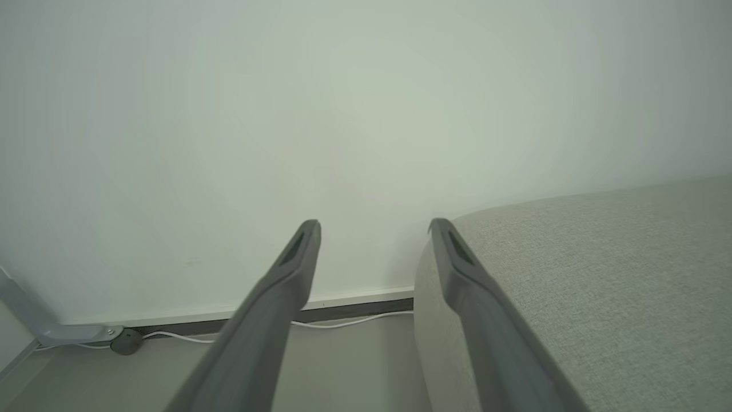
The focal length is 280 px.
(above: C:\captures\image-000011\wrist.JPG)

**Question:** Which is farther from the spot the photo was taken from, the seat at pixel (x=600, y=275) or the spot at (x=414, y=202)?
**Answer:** the spot at (x=414, y=202)

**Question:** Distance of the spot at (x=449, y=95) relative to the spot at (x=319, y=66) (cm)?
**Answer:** 19.5 cm

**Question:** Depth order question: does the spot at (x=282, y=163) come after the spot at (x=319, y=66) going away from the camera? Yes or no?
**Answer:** yes

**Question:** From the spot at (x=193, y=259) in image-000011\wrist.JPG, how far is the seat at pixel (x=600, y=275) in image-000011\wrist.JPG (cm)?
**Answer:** 60.8 cm

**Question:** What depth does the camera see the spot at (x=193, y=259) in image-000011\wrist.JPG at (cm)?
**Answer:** 53.4 cm

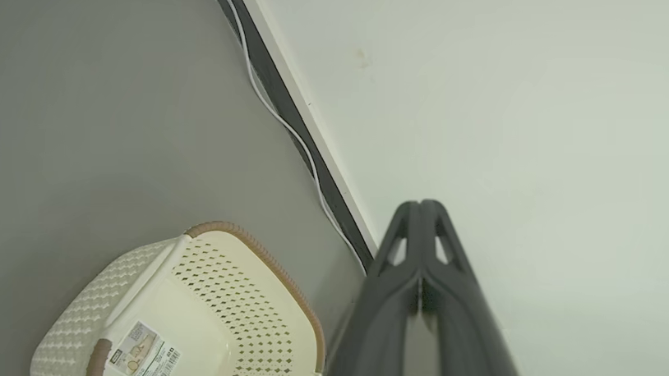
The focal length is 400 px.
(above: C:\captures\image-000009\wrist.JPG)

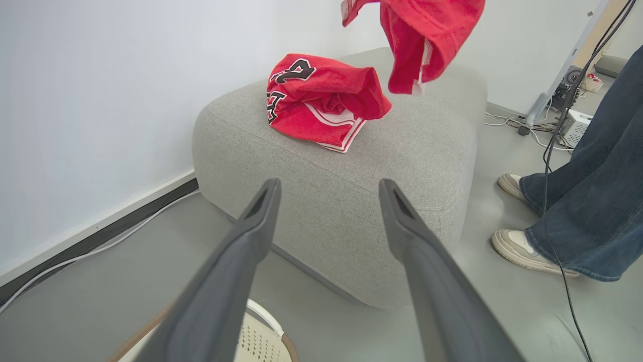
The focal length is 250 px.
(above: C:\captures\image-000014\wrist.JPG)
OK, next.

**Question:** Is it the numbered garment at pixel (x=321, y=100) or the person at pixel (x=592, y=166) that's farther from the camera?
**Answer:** the person

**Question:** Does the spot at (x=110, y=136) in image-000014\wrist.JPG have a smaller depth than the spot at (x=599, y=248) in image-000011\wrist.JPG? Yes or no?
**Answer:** no

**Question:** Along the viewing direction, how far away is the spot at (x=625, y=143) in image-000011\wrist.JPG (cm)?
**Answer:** 46.6 cm

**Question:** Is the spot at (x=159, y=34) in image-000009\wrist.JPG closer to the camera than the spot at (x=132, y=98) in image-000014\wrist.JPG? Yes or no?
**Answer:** no

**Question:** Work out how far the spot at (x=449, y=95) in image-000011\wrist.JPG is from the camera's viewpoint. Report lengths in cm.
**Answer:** 42.5 cm

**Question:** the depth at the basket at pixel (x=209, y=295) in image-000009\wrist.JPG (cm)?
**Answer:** 52.3 cm

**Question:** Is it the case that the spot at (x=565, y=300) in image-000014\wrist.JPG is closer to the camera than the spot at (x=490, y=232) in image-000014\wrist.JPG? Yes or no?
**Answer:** yes

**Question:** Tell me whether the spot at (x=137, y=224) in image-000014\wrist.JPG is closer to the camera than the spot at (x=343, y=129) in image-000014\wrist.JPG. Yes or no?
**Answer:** no

